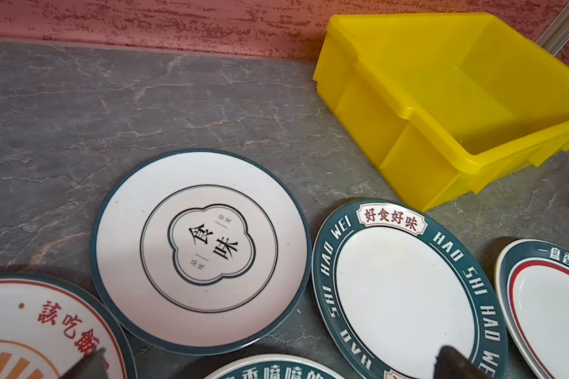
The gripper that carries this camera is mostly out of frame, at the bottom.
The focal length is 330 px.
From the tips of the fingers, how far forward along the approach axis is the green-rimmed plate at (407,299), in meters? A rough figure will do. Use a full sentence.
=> Only counting the approach direction, the green-rimmed plate at (407,299) is forward of the fingertip plane by 0.16 m.
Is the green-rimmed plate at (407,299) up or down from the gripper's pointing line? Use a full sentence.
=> To aim directly at the green-rimmed plate at (407,299), the end effector must shift, in its own frame, down.
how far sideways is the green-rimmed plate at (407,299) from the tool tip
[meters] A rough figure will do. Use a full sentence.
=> The TCP must translate sideways to align with the green-rimmed plate at (407,299), by 0.13 m to the right.
